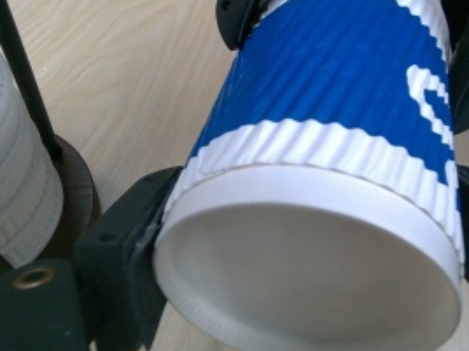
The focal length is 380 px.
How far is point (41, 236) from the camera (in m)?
0.14
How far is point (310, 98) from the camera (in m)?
0.07
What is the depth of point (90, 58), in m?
0.24
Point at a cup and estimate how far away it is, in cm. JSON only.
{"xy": [308, 254], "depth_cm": 6.7}
